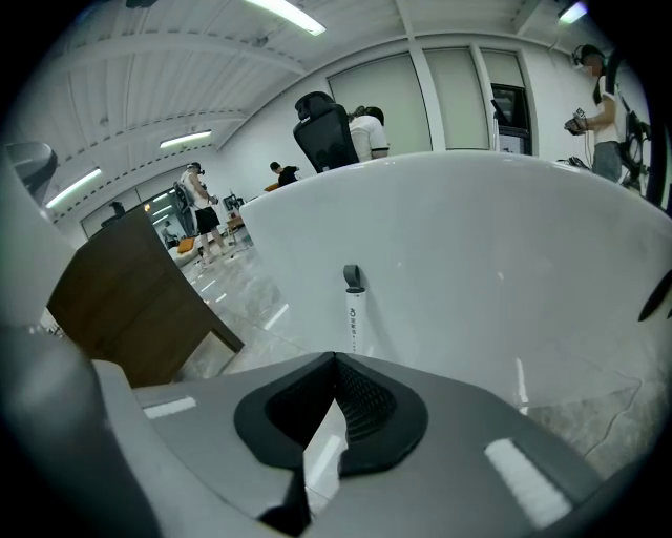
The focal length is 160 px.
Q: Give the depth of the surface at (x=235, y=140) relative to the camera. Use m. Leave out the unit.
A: 3.18
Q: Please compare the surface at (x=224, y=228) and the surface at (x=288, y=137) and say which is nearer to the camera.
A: surface at (x=288, y=137)
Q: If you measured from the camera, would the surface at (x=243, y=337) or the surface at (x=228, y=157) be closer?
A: surface at (x=243, y=337)
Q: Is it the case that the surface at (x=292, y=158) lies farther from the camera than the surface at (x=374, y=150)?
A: Yes.
